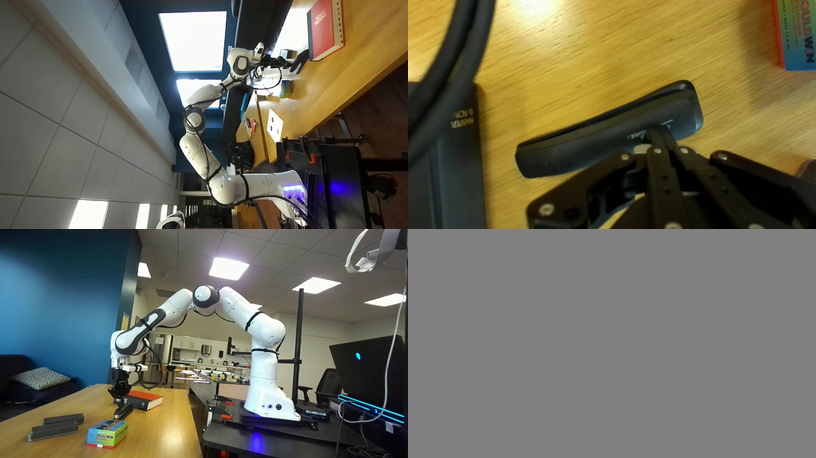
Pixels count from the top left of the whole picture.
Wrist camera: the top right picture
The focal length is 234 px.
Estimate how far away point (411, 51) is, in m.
0.21
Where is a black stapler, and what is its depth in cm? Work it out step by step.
Location: (599, 139)
Edges: (521, 172), (699, 102)
Size in the image = √((699 - 521)² + (172 - 102)²) = 191 px
Actual size ≈ 15.4 cm
Depth = focal length · actual size / size in the image = 234 · 15.4 / 191 = 18.9 cm
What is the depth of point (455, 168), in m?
0.19
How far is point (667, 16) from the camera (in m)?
0.21
